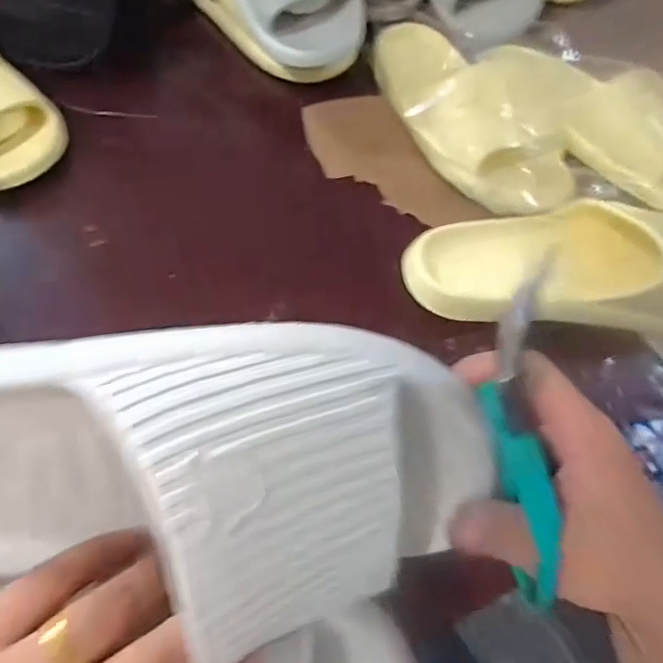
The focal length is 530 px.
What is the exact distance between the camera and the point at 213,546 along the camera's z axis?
0.156 metres

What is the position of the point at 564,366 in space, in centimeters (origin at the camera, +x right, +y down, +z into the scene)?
(16.0, 2.3, 39.8)

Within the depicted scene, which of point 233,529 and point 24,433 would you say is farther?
point 24,433

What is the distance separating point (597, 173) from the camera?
1.475 ft

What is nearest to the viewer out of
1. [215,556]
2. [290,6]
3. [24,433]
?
[215,556]

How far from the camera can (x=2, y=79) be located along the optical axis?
0.406 meters

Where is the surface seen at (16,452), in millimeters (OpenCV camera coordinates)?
(-117, 44, 188)

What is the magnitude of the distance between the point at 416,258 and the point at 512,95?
0.169m

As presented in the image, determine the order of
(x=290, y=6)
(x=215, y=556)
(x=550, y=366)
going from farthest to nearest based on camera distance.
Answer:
(x=290, y=6) → (x=550, y=366) → (x=215, y=556)

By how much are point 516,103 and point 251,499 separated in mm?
416

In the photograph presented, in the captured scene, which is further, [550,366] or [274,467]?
[550,366]

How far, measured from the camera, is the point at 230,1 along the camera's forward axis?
0.481 meters

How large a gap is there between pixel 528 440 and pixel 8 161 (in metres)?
0.413

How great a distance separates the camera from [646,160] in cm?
45.3

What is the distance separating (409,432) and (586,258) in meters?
0.287

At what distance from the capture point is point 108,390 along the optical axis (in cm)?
15.9

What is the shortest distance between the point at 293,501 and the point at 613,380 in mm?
308

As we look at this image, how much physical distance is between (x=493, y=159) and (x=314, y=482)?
352 mm

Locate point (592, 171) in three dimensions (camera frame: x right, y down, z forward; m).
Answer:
(0.209, -0.133, 0.453)

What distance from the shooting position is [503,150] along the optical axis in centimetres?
43.7

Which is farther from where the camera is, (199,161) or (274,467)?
(199,161)

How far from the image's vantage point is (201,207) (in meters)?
0.585

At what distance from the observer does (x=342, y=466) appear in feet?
0.588
